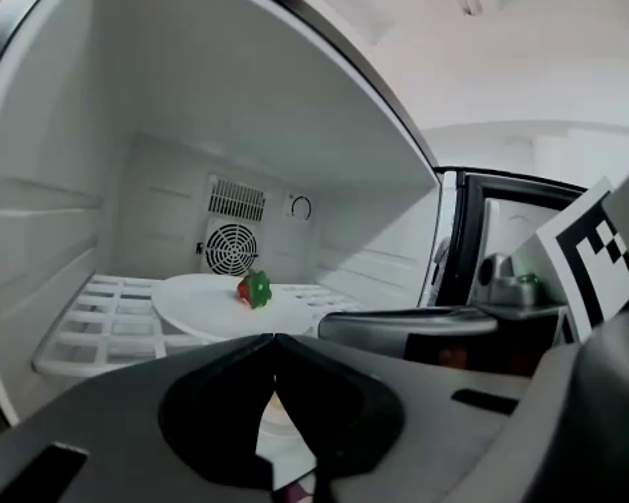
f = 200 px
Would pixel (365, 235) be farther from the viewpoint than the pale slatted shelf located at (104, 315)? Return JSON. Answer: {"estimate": true}
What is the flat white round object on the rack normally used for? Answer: Holding or serving food
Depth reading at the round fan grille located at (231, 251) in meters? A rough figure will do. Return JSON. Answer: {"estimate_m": 0.27}
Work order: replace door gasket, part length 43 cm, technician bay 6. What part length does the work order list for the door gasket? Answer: The work order lists a part length of 43 cm.
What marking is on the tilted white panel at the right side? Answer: It has a black and white square pattern, like a printed tracking marker.
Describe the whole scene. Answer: The view looks into an open, mostly empty white compartment that resembles a fridge or freezer, with vents on its back wall. A white plate holding a small red and green item rests on a white slatted rack. Dark gripper jaws fill the foreground, and an open door is on the right.
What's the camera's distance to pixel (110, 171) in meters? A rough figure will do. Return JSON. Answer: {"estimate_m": 0.13}
